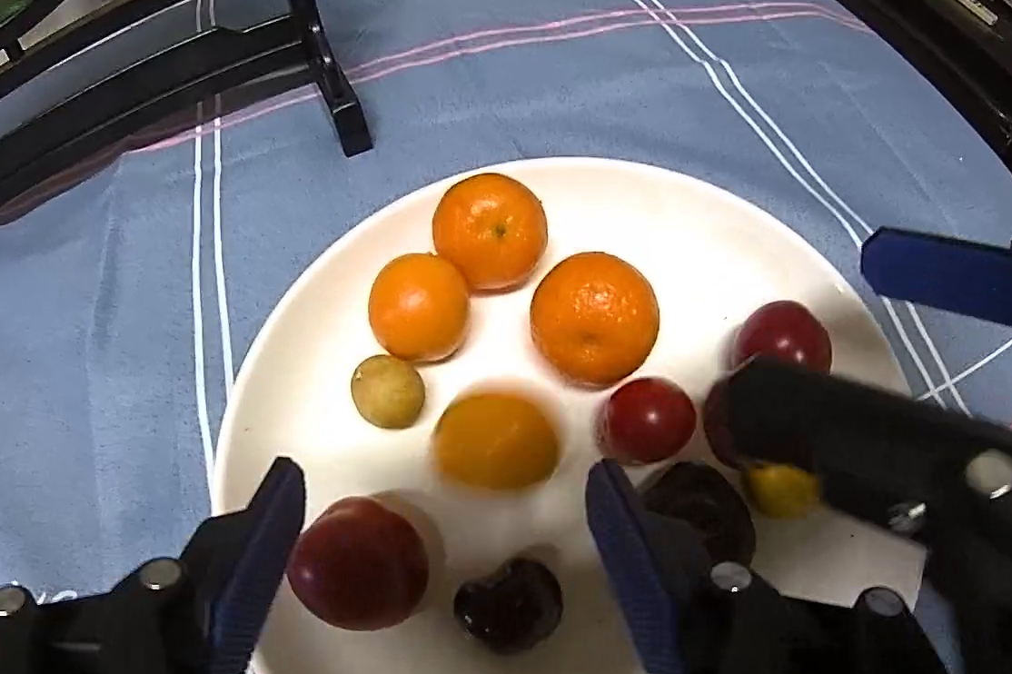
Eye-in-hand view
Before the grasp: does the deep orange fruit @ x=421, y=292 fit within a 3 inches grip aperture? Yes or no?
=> Yes
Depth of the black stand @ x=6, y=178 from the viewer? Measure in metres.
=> Maybe 0.274 metres.
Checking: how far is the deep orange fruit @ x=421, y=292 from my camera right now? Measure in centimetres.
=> Estimated at 19.1 centimetres.
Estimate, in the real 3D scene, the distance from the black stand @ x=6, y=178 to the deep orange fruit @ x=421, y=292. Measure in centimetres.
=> roughly 30.2 centimetres
